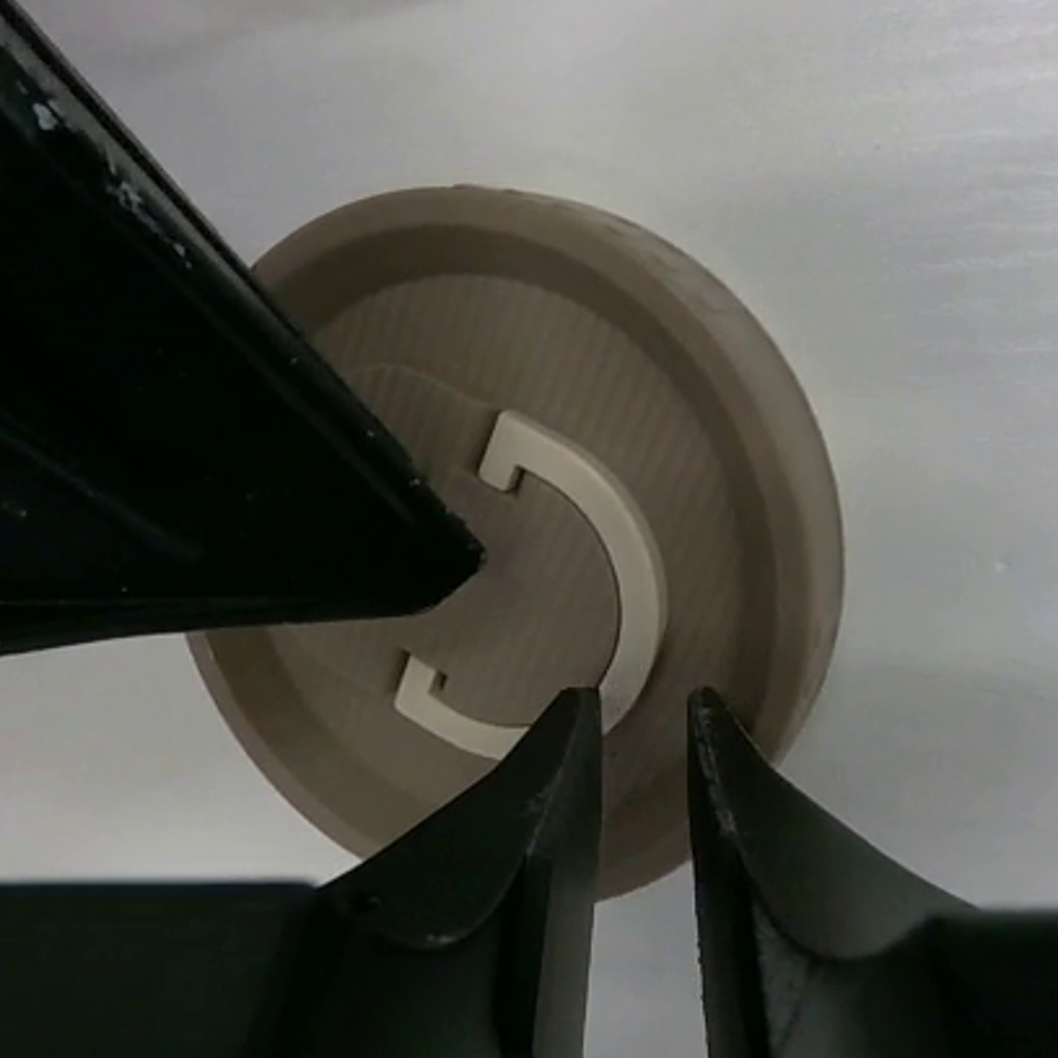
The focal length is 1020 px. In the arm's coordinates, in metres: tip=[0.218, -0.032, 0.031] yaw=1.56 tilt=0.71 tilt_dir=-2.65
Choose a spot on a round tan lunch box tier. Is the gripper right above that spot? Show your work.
Round tan lunch box tier: at (468, 307)
Going straight down, the gripper lands at: (646, 711)
Offset right in the image: about -0.029 m
Offset up in the image: about 0.058 m
Image right, in the arm's axes = (cos(yaw), sin(yaw)) = (cos(1.56), sin(1.56)) = (0.011, 1.000)
Image up, in the arm's axes = (-sin(yaw), cos(yaw)) = (-1.000, 0.011)
Move = offset right * image right + offset up * image up = -0.029 * (0.011, 1.000) + 0.058 * (-1.000, 0.011) = (-0.058, -0.028) m
Goal = tip + move = (0.218, -0.032) + (-0.058, -0.028) = (0.160, -0.060) m
Distance to move = sqrt((-0.058)^2 + (-0.028)^2) = 0.064 m
Lined up (within 0.02 m)? 0.064 >= 0.02, so no
